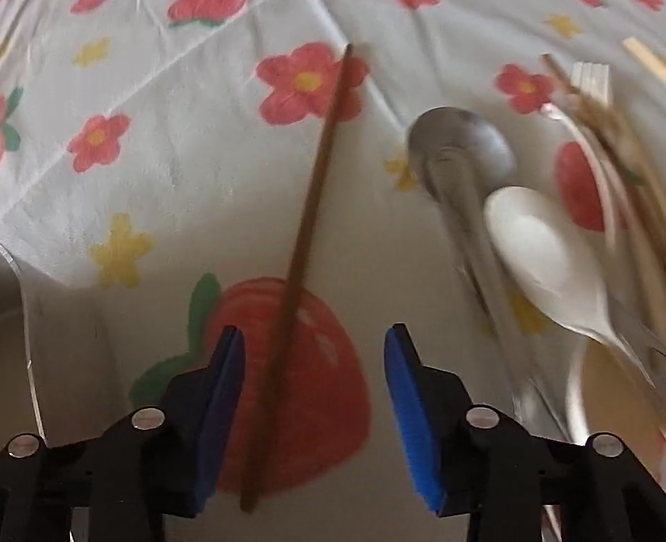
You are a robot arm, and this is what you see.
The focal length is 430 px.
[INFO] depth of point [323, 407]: 0.142 meters
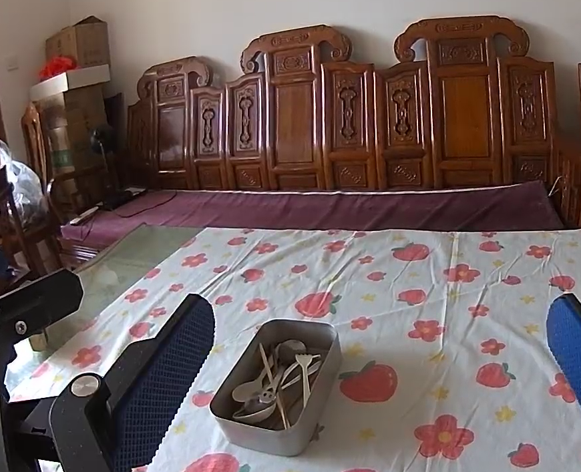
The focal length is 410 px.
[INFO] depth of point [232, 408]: 0.518 meters
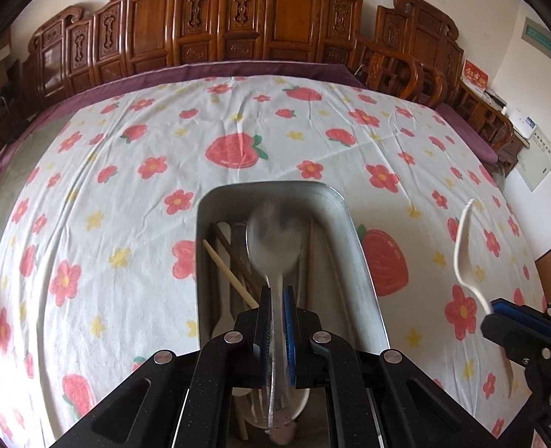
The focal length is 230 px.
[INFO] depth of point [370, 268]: 0.216 meters
